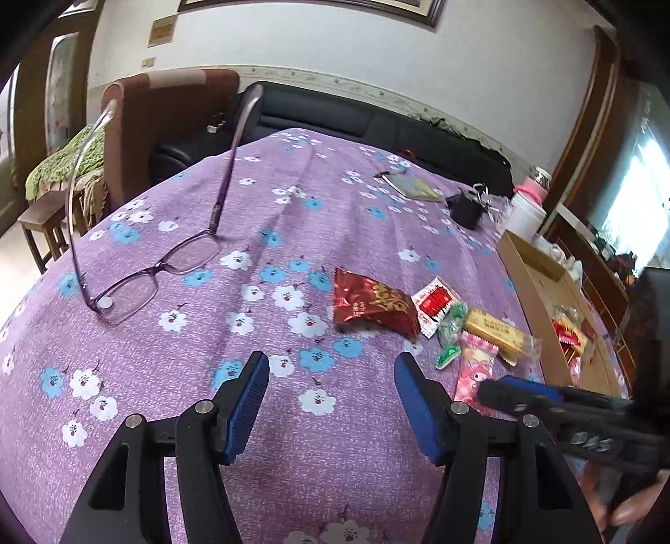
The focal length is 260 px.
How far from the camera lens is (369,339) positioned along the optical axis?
189mm

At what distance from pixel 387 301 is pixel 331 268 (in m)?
0.065

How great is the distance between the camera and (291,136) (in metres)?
0.519

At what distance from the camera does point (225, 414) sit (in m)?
0.069

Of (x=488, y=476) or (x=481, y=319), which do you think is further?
(x=481, y=319)

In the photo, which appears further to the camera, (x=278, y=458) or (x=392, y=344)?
(x=392, y=344)

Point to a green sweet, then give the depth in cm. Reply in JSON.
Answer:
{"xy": [450, 339], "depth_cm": 19.2}

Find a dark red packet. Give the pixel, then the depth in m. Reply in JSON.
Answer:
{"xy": [372, 307], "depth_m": 0.188}

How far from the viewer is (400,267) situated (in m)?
0.266

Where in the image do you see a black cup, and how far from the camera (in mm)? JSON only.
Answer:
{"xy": [465, 211], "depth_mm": 402}

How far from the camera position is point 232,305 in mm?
175

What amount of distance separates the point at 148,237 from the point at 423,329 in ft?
0.856

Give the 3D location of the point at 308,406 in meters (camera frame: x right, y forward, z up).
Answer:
(-0.013, 0.140, -0.070)

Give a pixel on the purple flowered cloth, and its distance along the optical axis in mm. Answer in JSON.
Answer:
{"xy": [293, 209], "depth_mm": 285}

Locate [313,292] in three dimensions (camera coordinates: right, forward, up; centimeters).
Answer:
(-1.4, 20.6, -0.3)

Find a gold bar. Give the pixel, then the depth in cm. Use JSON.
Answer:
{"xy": [496, 332], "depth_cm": 20.2}

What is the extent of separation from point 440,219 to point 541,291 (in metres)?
0.223

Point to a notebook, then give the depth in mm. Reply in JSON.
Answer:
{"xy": [412, 186], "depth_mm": 462}

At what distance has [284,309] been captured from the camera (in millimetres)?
186

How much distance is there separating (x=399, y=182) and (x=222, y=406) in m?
0.487

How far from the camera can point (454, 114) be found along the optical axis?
1.241 meters

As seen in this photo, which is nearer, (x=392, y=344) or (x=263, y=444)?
(x=263, y=444)

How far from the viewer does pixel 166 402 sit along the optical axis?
0.373 feet
